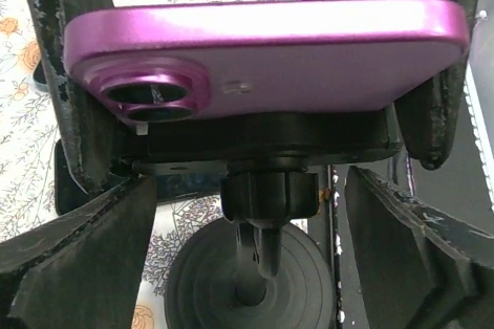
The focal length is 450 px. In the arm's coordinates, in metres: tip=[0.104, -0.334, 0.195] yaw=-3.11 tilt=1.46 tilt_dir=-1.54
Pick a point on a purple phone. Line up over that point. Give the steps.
Purple phone: at (215, 60)
Going straight down, the gripper lands at: (249, 178)
Offset right in the picture ≈ -0.006 m
Offset up in the picture ≈ -0.017 m (as if seen from straight overhead; perspective puts the point's pixel above the landing spot)
Picture right, in the arm's axes = (cos(yaw), sin(yaw)) = (cos(-3.11), sin(-3.11)) = (-1.000, -0.032)
Picture up, in the arm's axes = (-sin(yaw), cos(yaw)) = (0.032, -1.000)
Move = offset right × picture right + offset up × picture up = -0.006 × (-1.000, -0.032) + (-0.017) × (0.032, -1.000) = (0.005, 0.017) m
New position = tip + move = (0.104, -0.334) + (0.005, 0.017) = (0.109, -0.317) m
Length of the move = √(0.005² + 0.017²) = 0.018 m
Lined up to begin with (within 0.02 m)? 0.018 < 0.02, so yes
